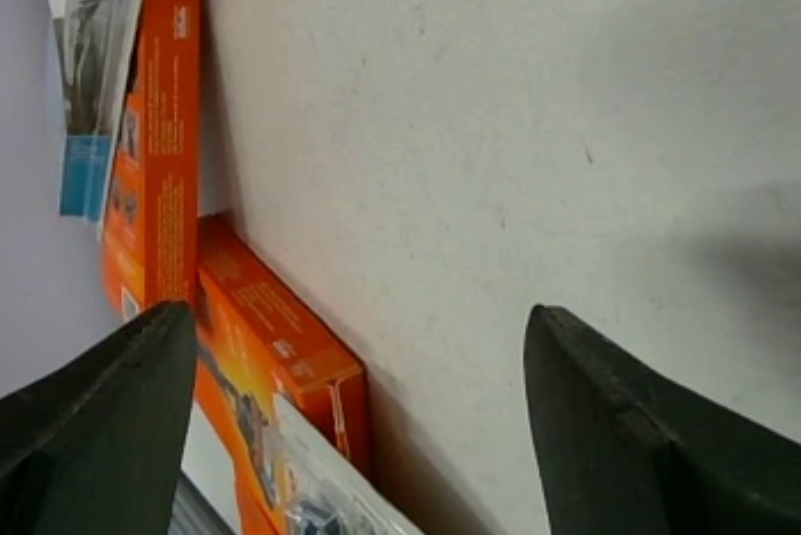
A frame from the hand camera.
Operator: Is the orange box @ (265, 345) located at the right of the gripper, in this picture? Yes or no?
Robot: No.
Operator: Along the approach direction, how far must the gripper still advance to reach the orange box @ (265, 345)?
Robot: Roughly 8.7 centimeters ahead of the tips.
